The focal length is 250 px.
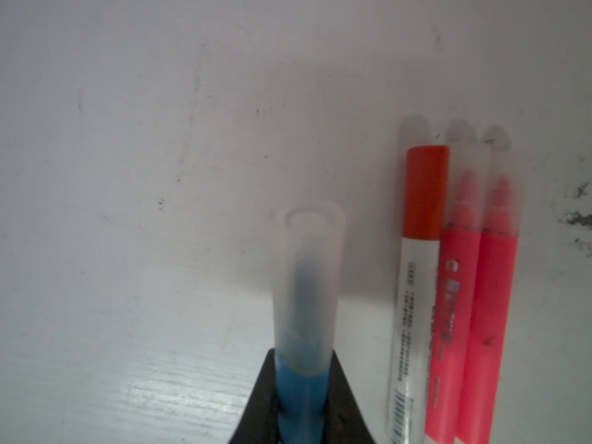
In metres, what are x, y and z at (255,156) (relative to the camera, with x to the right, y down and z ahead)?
(-0.019, -0.029, 0.118)

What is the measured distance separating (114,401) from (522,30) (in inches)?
10.19

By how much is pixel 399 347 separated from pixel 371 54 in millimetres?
128

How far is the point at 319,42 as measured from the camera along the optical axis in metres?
0.115

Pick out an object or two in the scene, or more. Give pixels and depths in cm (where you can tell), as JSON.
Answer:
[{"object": "clear cap", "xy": [308, 276]}, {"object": "red cap", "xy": [425, 188], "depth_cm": 10.7}, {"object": "blue pen", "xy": [302, 396], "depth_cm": 7.1}, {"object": "white pen", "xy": [406, 326], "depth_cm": 11.3}, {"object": "pink pen", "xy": [454, 307], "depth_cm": 11.1}]

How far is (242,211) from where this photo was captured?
0.120 m

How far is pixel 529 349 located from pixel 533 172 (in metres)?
0.084

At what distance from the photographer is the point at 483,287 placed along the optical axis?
110mm

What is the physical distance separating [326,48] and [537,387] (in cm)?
19.1

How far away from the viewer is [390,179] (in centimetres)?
11.9

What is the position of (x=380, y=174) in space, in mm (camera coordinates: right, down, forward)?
(41, -21, 119)

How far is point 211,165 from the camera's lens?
11.8 centimetres

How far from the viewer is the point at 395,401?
0.117 m

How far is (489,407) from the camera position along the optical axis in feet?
0.367

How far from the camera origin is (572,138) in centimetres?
11.8
